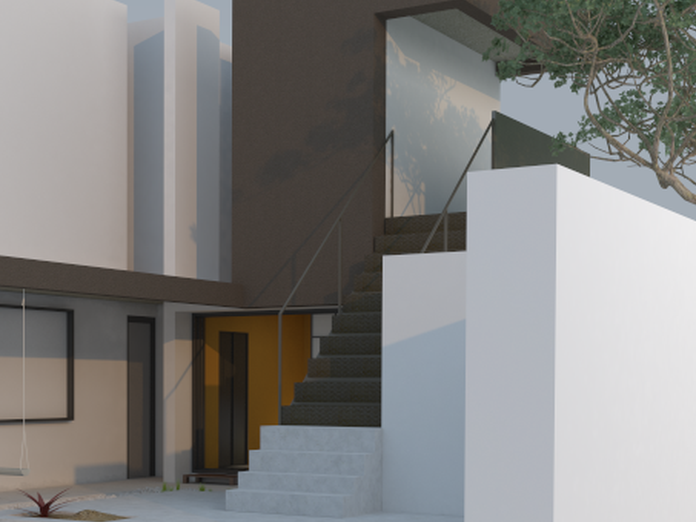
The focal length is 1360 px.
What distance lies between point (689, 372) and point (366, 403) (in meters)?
3.68

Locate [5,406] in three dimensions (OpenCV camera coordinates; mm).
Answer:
(-3710, 1552, 14394)

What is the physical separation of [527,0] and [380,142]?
2.48 m

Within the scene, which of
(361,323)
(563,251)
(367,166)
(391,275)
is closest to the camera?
(563,251)

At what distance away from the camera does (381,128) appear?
48.7 ft

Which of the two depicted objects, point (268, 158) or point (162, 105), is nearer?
point (268, 158)

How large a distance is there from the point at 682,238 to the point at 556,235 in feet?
8.37

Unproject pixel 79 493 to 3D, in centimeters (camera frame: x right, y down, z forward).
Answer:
(-285, 246, 1412)

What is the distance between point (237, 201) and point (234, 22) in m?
2.01

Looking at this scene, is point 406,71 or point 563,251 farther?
point 406,71

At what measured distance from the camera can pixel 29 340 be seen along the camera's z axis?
14.8 m

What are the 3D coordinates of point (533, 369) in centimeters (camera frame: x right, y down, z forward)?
(96, 57, 717)

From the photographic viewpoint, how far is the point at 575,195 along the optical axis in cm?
746

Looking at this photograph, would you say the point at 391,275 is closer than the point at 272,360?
Yes

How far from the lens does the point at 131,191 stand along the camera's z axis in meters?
17.4

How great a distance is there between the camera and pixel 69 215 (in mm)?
15618

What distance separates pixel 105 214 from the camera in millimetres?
16232

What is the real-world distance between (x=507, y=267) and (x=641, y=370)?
1.70m

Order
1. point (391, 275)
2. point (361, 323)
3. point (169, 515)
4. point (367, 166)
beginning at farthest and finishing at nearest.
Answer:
point (367, 166), point (361, 323), point (391, 275), point (169, 515)

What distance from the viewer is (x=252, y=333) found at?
17573mm

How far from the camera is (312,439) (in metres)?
12.1

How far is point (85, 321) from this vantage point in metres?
15.8

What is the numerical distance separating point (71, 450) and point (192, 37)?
5.18 meters
